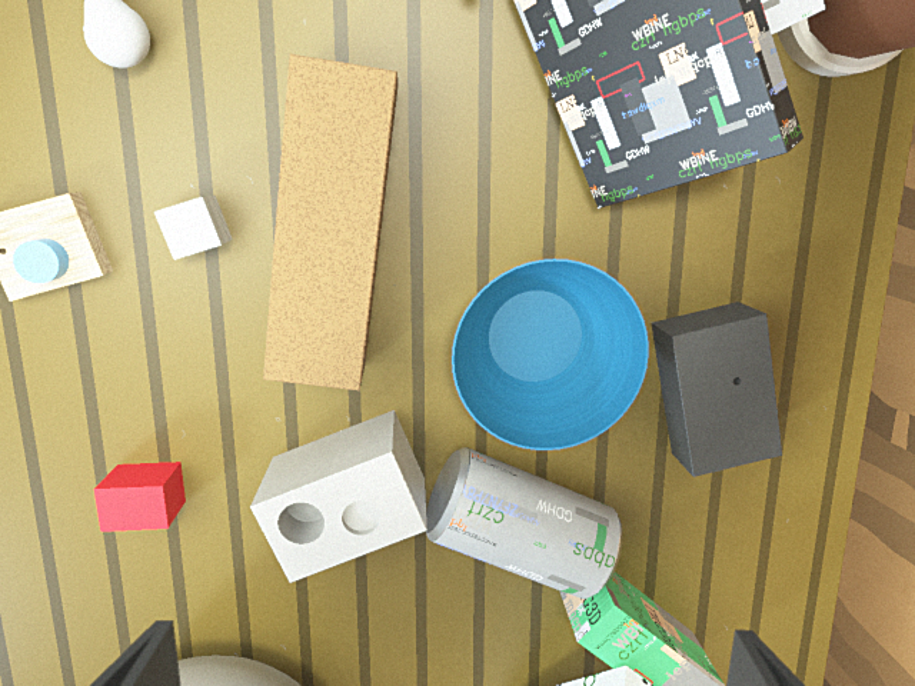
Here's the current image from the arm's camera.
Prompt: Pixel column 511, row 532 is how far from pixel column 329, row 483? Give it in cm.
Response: 12 cm

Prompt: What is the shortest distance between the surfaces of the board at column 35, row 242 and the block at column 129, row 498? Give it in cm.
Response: 13 cm

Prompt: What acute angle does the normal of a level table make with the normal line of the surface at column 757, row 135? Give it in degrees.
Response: 49 degrees

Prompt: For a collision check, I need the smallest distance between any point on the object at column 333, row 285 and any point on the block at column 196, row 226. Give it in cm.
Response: 4 cm

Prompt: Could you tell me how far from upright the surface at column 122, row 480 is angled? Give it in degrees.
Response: 1 degree

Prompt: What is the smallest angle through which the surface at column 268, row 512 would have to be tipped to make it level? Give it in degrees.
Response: 0 degrees

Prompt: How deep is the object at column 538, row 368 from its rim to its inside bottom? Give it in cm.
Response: 5 cm

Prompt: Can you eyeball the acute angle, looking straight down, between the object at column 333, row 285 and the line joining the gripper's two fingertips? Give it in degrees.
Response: 83 degrees

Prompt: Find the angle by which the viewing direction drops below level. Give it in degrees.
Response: 75 degrees

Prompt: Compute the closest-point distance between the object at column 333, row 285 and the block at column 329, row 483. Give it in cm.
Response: 4 cm

